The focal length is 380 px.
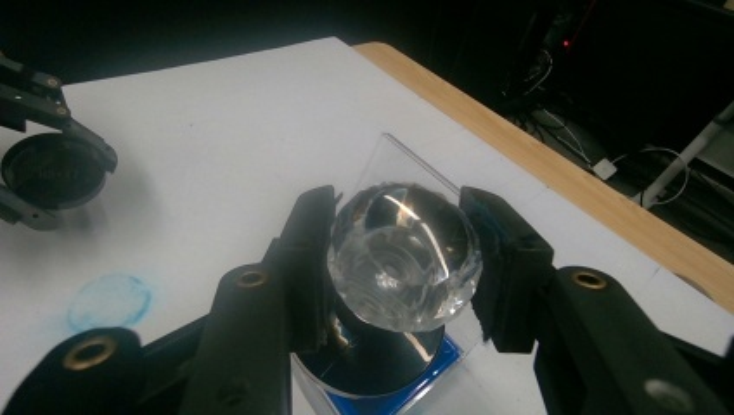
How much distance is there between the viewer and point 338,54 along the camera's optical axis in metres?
0.545

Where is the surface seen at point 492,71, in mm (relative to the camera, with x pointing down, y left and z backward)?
(-543, -505, -1501)

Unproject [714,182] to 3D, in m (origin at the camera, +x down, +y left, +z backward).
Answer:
(-0.092, -1.291, -1.387)

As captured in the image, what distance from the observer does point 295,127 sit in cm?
41.1

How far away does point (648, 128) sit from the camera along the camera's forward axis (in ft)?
4.898

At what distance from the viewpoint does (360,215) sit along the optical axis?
8.9cm

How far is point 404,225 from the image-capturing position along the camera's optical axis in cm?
8.7

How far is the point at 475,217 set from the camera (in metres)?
0.093

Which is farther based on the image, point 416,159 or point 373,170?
point 373,170

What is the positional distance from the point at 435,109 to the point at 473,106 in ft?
0.273

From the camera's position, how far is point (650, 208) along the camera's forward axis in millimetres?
1466

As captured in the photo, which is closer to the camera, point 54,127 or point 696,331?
point 54,127

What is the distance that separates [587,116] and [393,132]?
5.530 feet

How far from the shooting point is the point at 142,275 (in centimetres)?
26.6

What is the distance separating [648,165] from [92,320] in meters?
1.855

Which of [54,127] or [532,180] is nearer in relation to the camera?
[54,127]

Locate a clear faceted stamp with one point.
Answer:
[402,255]

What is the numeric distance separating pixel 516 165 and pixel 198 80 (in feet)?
1.261
